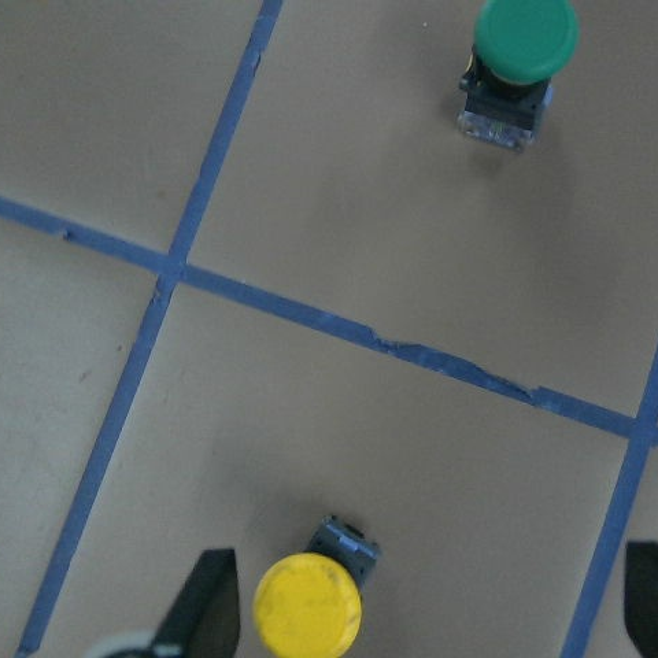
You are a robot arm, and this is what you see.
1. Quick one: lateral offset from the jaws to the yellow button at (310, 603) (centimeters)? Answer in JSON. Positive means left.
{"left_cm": 3.6}
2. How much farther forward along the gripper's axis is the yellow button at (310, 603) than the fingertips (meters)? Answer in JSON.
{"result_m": 0.058}
